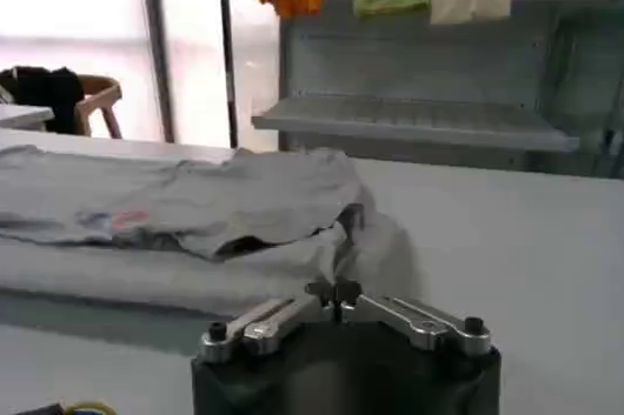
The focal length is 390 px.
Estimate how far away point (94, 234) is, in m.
0.353
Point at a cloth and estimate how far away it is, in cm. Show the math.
Location: (466, 2)
Endpoints: (431, 3), (510, 3)
Size in the image = 510 - 431 = 79 px
Actual size ≈ 18.4 cm
Distance from the camera = focal length · actual size / size in the image = 390 · 18.4 / 79 = 90.8 cm
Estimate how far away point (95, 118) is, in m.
1.991
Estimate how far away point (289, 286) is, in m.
0.272
